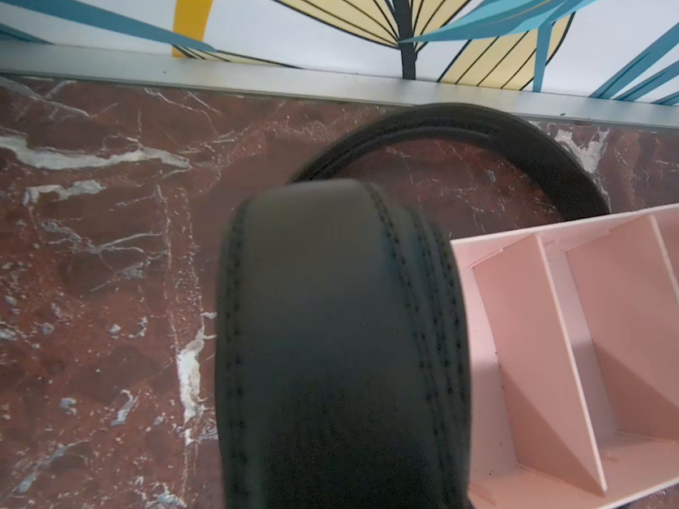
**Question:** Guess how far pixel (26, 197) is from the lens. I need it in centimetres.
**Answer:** 21.5 cm

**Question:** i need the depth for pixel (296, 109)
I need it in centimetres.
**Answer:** 25.3 cm

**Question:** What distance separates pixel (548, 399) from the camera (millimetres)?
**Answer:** 177 mm

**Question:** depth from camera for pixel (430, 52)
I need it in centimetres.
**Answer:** 27.6 cm

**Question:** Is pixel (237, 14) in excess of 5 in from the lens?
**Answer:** yes

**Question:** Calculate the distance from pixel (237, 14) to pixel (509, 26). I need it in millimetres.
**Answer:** 179 mm

